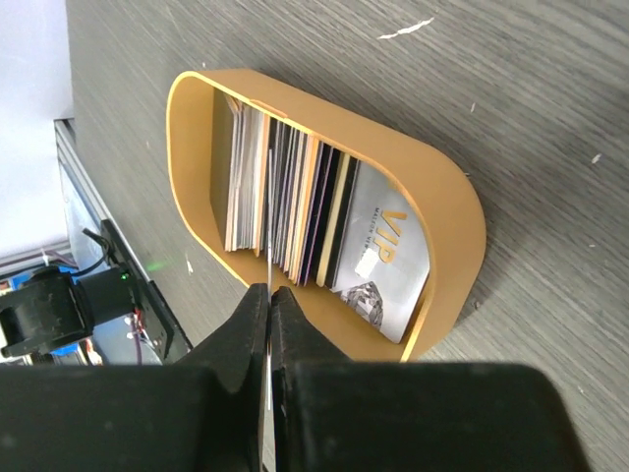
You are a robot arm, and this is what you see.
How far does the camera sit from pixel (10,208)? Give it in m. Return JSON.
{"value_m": 0.689}
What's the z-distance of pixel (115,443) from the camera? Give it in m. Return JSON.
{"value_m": 0.028}
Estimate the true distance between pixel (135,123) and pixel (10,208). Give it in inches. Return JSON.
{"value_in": 18.2}
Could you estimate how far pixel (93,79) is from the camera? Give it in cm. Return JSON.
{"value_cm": 45.3}
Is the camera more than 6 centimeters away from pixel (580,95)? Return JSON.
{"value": true}
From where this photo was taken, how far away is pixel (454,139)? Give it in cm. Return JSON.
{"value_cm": 16.8}
